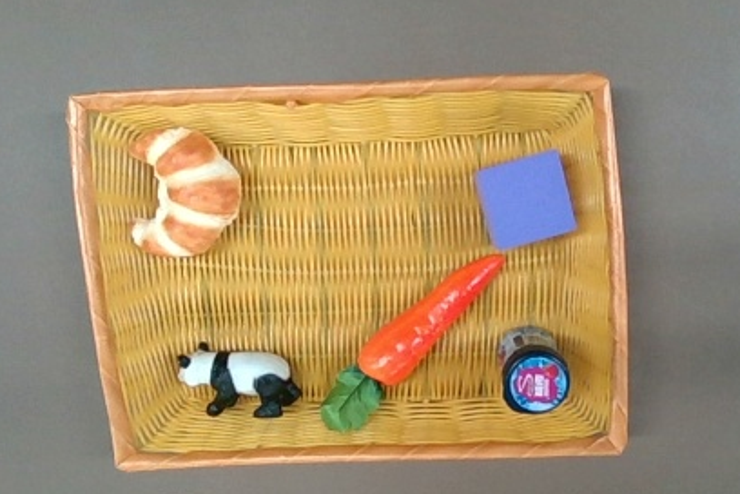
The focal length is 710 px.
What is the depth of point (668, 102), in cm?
56.6
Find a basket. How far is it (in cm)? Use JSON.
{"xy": [361, 213], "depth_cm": 57.3}
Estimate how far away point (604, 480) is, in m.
0.607
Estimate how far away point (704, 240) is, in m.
0.580
